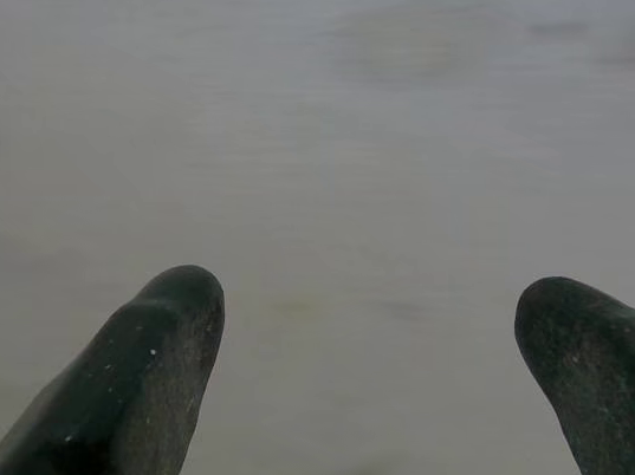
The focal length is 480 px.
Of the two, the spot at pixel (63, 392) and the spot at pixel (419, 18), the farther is the spot at pixel (419, 18).
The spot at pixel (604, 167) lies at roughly 24.5 cm from the camera.
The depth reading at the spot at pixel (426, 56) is 24.5 cm.
